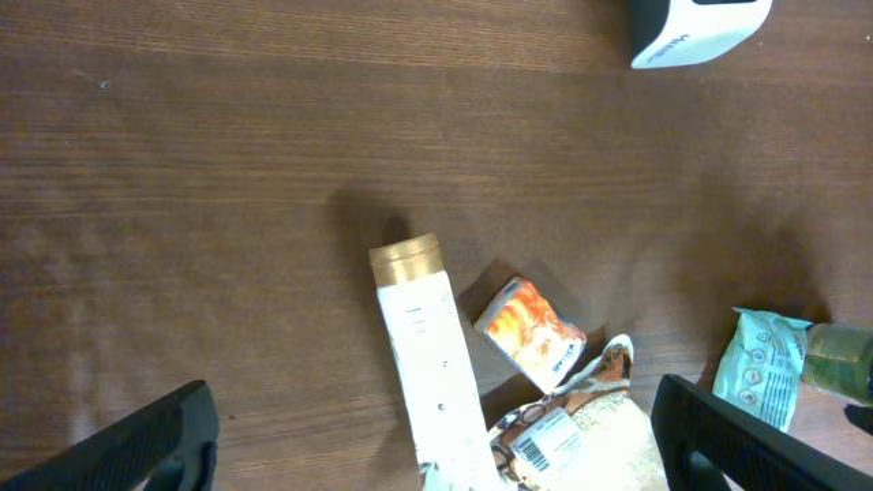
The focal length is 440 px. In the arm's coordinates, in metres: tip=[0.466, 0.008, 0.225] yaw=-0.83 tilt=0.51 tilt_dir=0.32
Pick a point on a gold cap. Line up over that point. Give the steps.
Gold cap: at (407, 259)
Where the gripper would land: (365, 292)
Gap right in the image ~ 0.023 m
Gap up in the image ~ 0.025 m
Image right, in the arm's axes = (cos(yaw), sin(yaw)) = (cos(-0.83), sin(-0.83)) = (0.675, -0.738)
Image up, in the arm's axes = (-sin(yaw), cos(yaw)) = (0.738, 0.675)
Move = gap right * image right + gap up * image up = 0.023 * (0.675, -0.738) + 0.025 * (0.738, 0.675) = (0.034, 0.000) m
Goal = tip + move = (0.466, 0.008) + (0.034, 0.000) = (0.500, 0.008) m
Distance to move = sqrt(0.034**2 + 0.000**2) = 0.034 m
Lined up before the move (within 0.02 m)? 0.034 >= 0.02, so no
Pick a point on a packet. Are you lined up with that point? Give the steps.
Packet: at (540, 341)
Where the gripper would land: (365, 292)
Gap right in the image ~ 0.126 m
Gap up in the image ~ -0.035 m
Image right, in the arm's axes = (cos(yaw), sin(yaw)) = (cos(-0.83), sin(-0.83)) = (0.675, -0.738)
Image up, in the arm's axes = (-sin(yaw), cos(yaw)) = (0.738, 0.675)
Move = gap right * image right + gap up * image up = 0.126 * (0.675, -0.738) + (-0.035) * (0.738, 0.675) = (0.059, -0.117) m
Goal = tip + move = (0.466, 0.008) + (0.059, -0.117) = (0.525, -0.109) m
Distance to move = sqrt(0.059**2 + (-0.117)**2) = 0.131 m
Lined up (within 0.02 m)? 0.131 >= 0.02, so no
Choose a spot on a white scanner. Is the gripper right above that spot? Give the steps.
White scanner: at (686, 32)
Where the gripper would land: (365, 292)
Gap right in the image ~ 0.223 m
Gap up in the image ~ 0.190 m
Image right, in the arm's axes = (cos(yaw), sin(yaw)) = (cos(-0.83), sin(-0.83)) = (0.675, -0.738)
Image up, in the arm's axes = (-sin(yaw), cos(yaw)) = (0.738, 0.675)
Move = gap right * image right + gap up * image up = 0.223 * (0.675, -0.738) + 0.190 * (0.738, 0.675) = (0.291, -0.036) m
Goal = tip + move = (0.466, 0.008) + (0.291, -0.036) = (0.757, -0.028) m
Distance to move = sqrt(0.291**2 + (-0.036)**2) = 0.293 m
Lined up (within 0.02 m)? 0.293 >= 0.02, so no
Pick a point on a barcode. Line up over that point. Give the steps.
Barcode: at (532, 452)
Where the gripper would land: (365, 292)
Gap right in the image ~ 0.118 m
Gap up in the image ~ -0.115 m
Image right, in the arm's axes = (cos(yaw), sin(yaw)) = (cos(-0.83), sin(-0.83)) = (0.675, -0.738)
Image up, in the arm's axes = (-sin(yaw), cos(yaw)) = (0.738, 0.675)
Move = gap right * image right + gap up * image up = 0.118 * (0.675, -0.738) + (-0.115) * (0.738, 0.675) = (-0.005, -0.165) m
Goal = tip + move = (0.466, 0.008) + (-0.005, -0.165) = (0.461, -0.157) m
Distance to move = sqrt((-0.005)**2 + (-0.165)**2) = 0.165 m
Lined up before the move (within 0.02 m)? 0.165 >= 0.02, so no
